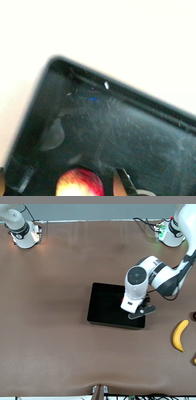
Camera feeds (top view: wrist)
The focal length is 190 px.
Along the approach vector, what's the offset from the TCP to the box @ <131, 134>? Approx. 4.6 in.
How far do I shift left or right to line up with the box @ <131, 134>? Right by 4.0 in.
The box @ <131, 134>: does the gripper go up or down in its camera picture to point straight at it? Up.
